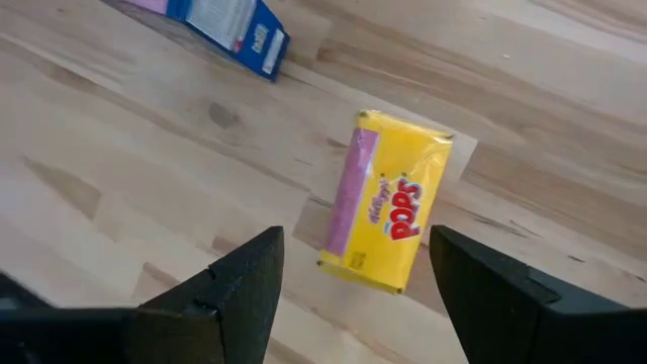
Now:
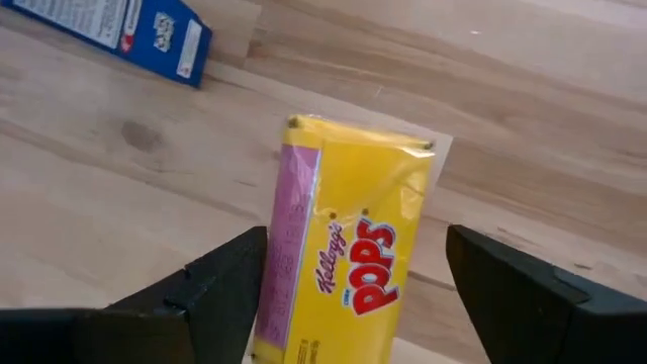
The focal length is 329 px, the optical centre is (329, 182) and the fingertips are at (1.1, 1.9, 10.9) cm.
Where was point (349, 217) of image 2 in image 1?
[393, 177]
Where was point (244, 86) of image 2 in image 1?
[310, 83]
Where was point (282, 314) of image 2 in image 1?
[343, 235]
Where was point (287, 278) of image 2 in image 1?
[349, 213]
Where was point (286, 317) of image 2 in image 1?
[346, 237]
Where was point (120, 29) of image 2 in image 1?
[236, 37]
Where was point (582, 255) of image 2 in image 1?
[579, 250]
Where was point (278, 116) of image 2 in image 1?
[335, 110]
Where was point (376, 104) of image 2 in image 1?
[416, 107]
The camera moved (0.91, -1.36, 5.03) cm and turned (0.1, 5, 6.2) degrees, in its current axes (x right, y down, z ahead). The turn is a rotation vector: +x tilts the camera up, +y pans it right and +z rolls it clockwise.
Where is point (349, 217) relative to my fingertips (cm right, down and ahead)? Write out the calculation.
Match in image 1: (393, 177)
Lens distortion: small
With the camera's turn undone = (393, 177) rotated by (-0.1, -5, -6.2) degrees = (363, 172)
Disparity in y = 172 − 217 = -45 px
Pixels from centre = 172 − 182 = -10 px
Depth = (focal length × move down − pixels from centre × move ahead) ÷ disparity = (329 × (-1.36) − (-10) × 5.03) ÷ (-45) = (-447.44 − (-50.3)) ÷ (-45) = -397.14 ÷ (-45) = 8.8 cm
Right of the camera = (x − centre x) × depth ÷ focal length = (349 − 329) × 8.8 ÷ 329 = 0.5 cm
Down from the camera = (y − centre y) × depth ÷ focal length = (217 − 182) × 8.8 ÷ 329 = 0.9 cm
From the fingertips = (right, down, depth) − fingertips = (0.5, 0.9, 8.8) − (1.1, 1.9, 10.9) = (-0.6, -1.0, -2.1) cm
If I closed now, would that point be between the fingertips? maybe
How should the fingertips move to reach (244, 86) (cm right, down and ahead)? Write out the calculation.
Match in image 1: (310, 83)
Lens distortion: small
With the camera's turn undone = (310, 83) rotated by (-0.1, -5, -6.2) degrees = (270, 87)
Disparity in x = 270 − 244 = 26 px
Pixels from centre = 270 − 329 = -59 px
Depth = (focal length × move right − pixels from centre × move ahead) ÷ disparity = (329 × 0.91 − (-59) × 5.03) ÷ 26 = (299.39 − (-296.77)) ÷ 26 = 596.16 ÷ 26 = 22.9 cm
Right of the camera = (x − centre x) × depth ÷ focal length = (244 − 329) × 22.9 ÷ 329 = -5.9 cm
Down from the camera = (y − centre y) × depth ÷ focal length = (86 − 182) × 22.9 ÷ 329 = -6.7 cm
From the fingertips = (right, down, depth) − fingertips = (-5.9, -6.7, 22.9) − (1.1, 1.9, 10.9) = (-7.0, -8.6, 12.0) cm
If I closed now, would that point be between the fingertips? no
